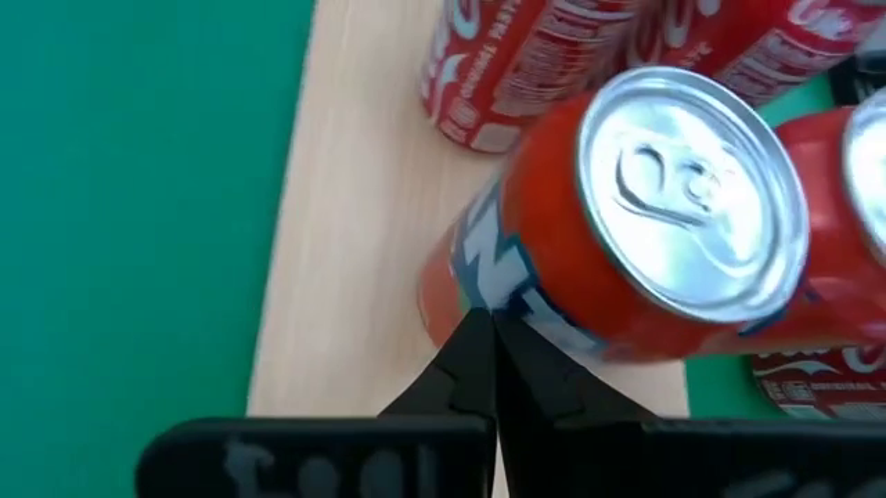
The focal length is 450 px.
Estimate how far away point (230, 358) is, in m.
0.205
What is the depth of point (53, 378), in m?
0.185
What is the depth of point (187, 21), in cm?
24.6
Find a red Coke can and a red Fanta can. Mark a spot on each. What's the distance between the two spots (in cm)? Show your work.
Red Coke can: at (518, 49), depth ~ 15.0 cm
Red Fanta can: at (629, 240), depth ~ 8.8 cm
Offset in the image plane ~ 6.7 cm
Depth offset = 15.0 - 8.8 = 6.2 cm
Total distance = sqrt(offset in the image plane**2 + depth offset**2) = sqrt(6.7**2 + 6.2**2) = 9.1 cm
